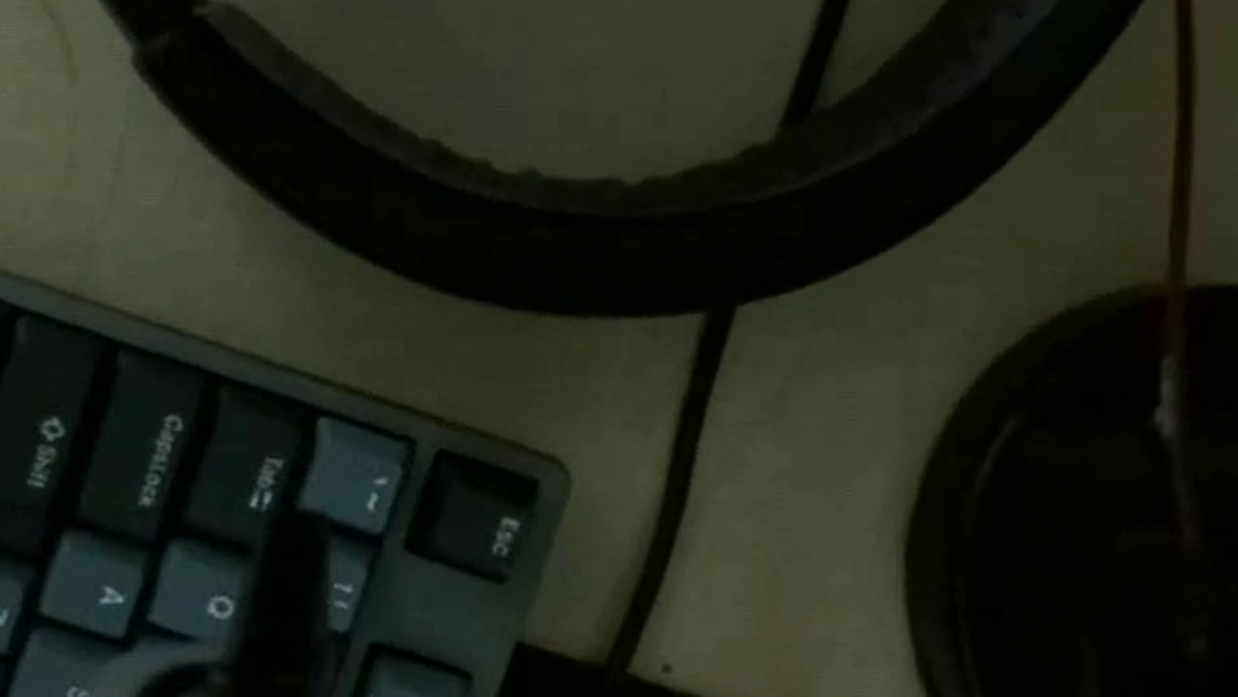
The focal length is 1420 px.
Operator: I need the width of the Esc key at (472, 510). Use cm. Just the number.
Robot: 2.0
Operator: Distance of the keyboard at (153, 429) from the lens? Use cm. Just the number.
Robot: 25.2
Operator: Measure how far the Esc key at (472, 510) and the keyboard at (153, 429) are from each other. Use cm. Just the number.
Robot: 5.9
